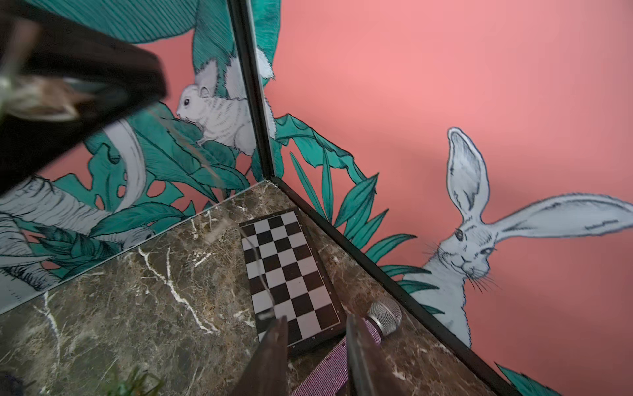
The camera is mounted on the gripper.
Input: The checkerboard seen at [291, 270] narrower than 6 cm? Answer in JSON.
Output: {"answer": false}
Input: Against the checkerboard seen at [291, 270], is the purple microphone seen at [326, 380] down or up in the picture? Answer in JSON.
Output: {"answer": "down"}
